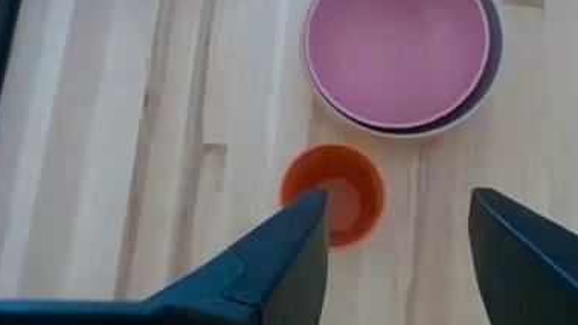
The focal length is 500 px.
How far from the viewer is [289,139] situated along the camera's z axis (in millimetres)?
478

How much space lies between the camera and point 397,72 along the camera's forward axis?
44.9 cm

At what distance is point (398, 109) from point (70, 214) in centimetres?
31.8

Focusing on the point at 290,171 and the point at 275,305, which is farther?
the point at 290,171

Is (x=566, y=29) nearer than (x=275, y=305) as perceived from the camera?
No

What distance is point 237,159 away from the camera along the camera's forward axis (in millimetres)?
480

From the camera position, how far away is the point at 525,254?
0.245 feet

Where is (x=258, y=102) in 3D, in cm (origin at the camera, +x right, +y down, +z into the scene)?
(-2.8, -5.8, 48.7)

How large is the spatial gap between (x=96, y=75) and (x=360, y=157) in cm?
29.1

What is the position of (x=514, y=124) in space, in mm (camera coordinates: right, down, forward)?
(220, -37, 457)

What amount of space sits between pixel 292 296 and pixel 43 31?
53.4 cm

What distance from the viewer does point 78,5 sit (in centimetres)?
52.1

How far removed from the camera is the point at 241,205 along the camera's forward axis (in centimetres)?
47.3

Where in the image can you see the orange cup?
(333, 194)

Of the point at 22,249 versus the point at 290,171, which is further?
the point at 22,249

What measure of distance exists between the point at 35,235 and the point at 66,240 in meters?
0.03

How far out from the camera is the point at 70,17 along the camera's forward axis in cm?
52.0

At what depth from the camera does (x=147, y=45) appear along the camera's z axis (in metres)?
0.51
